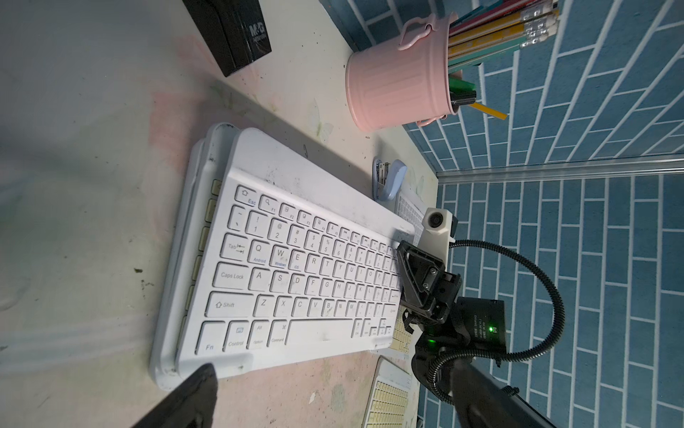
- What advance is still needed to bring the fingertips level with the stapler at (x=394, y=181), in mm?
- 278 mm
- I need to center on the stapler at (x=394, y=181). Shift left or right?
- Right
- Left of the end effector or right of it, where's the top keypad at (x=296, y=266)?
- Left
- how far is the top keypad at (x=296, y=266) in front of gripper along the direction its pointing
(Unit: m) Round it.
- 0.09 m
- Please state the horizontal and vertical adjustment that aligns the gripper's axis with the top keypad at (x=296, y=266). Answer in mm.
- 30 mm left, 20 mm down
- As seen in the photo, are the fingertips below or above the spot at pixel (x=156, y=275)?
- Below
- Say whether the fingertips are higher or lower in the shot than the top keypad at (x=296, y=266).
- Lower
